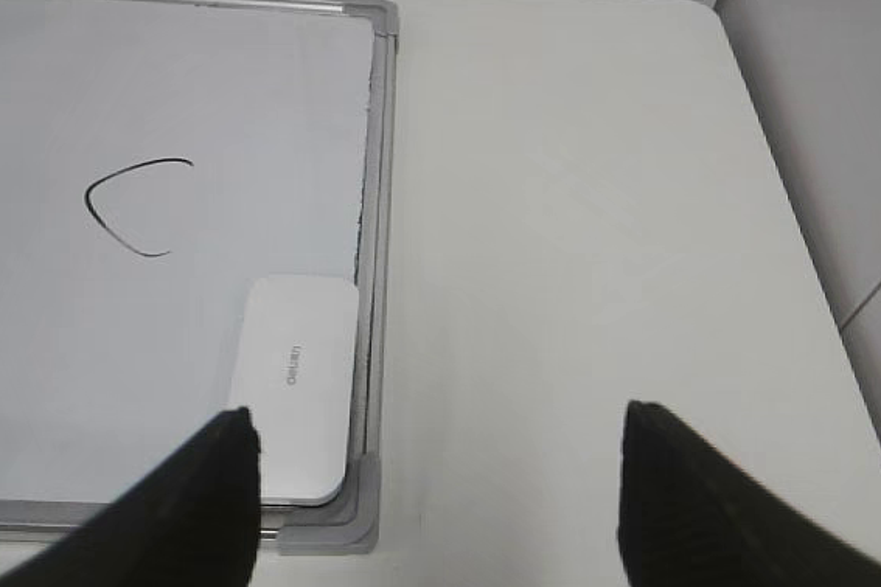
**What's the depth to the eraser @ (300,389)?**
0.390 m

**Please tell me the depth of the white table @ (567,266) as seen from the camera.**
0.496 m

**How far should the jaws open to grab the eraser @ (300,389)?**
0.060 m

